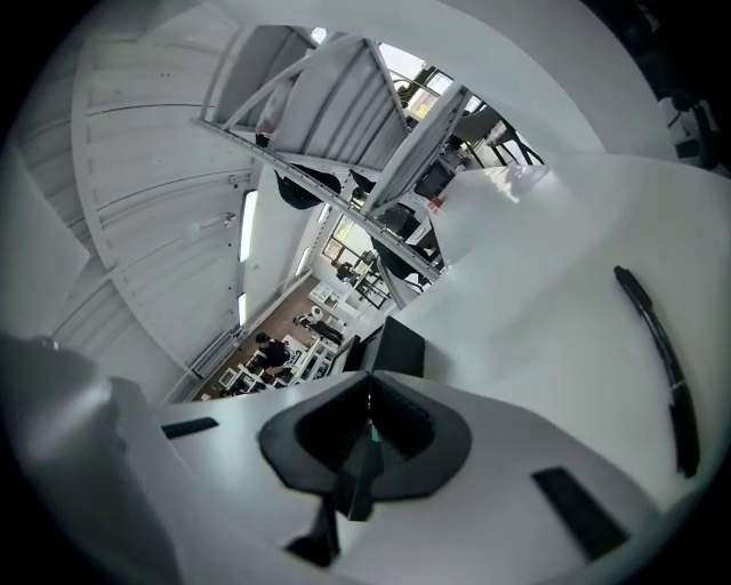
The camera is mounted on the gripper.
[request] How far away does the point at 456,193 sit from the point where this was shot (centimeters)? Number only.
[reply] 127.8
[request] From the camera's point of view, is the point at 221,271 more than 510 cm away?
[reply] Nope.
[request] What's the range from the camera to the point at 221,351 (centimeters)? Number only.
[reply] 326.9
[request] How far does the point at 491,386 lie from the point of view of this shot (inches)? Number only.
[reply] 5.3
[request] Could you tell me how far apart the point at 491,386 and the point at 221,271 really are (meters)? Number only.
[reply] 3.649
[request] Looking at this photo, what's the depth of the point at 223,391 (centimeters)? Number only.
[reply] 292.2
